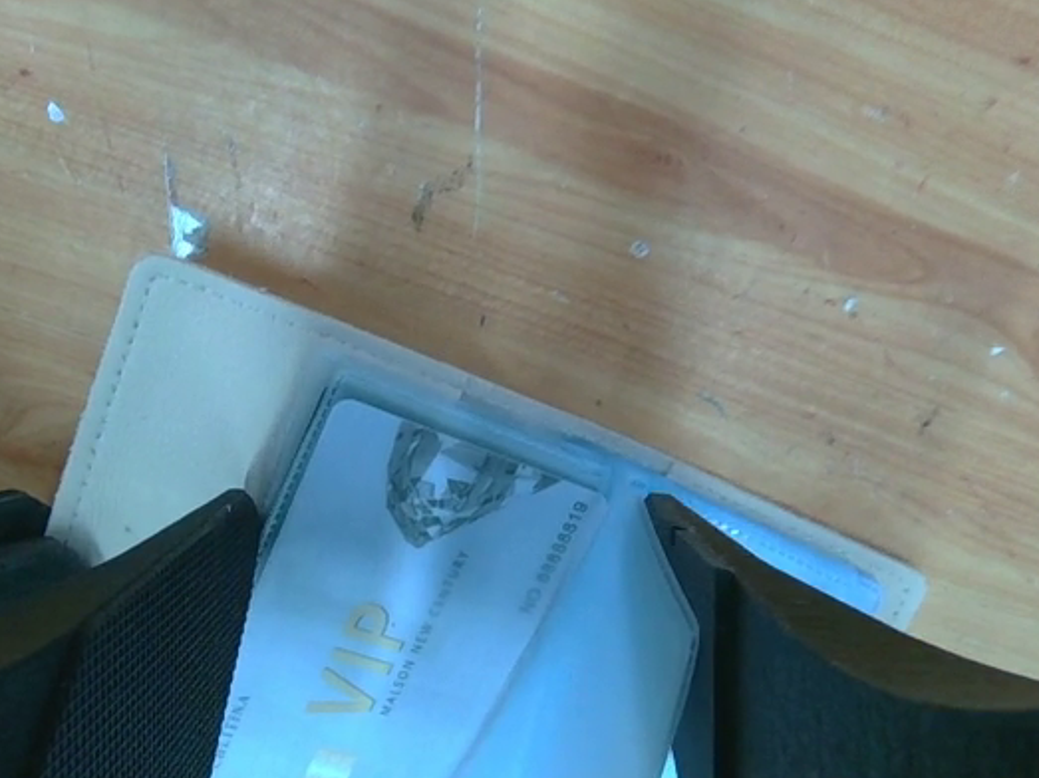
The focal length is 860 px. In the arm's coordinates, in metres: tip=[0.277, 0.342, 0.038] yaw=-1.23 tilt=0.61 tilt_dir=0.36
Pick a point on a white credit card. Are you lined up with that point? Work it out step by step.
White credit card: pixel (418, 600)
Where the gripper would land if lowered straight down: (450, 511)
Gap right in the picture: about -0.006 m
Gap up in the picture: about -0.019 m
Picture right, in the arm's axes = (cos(yaw), sin(yaw)) = (cos(-1.23), sin(-1.23)) = (0.334, -0.942)
Picture up, in the arm's axes = (-sin(yaw), cos(yaw)) = (0.942, 0.334)
Move = gap right * picture right + gap up * picture up = -0.006 * (0.334, -0.942) + (-0.019) * (0.942, 0.334) = (-0.020, -0.001) m
New position = tip + move = (0.277, 0.342) + (-0.020, -0.001) = (0.257, 0.341) m
Distance to move = sqrt((-0.020)^2 + (-0.001)^2) = 0.02002 m
Lined up (within 0.02 m)? 0.02002 >= 0.02, so no
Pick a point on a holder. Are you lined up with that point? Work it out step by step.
Holder: pixel (183, 388)
Where the gripper would land if lowered straight down: (450, 511)
Gap right in the picture: about -0.045 m
Gap up in the picture: about 0.022 m
Picture right, in the arm's axes = (cos(yaw), sin(yaw)) = (cos(-1.23), sin(-1.23)) = (0.334, -0.942)
Picture up, in the arm's axes = (-sin(yaw), cos(yaw)) = (0.942, 0.334)
Move = gap right * picture right + gap up * picture up = -0.045 * (0.334, -0.942) + 0.022 * (0.942, 0.334) = (0.006, 0.050) m
New position = tip + move = (0.277, 0.342) + (0.006, 0.050) = (0.283, 0.392) m
Distance to move = sqrt(0.006^2 + 0.050^2) = 0.050 m
Lined up (within 0.02 m)? 0.050 >= 0.02, so no
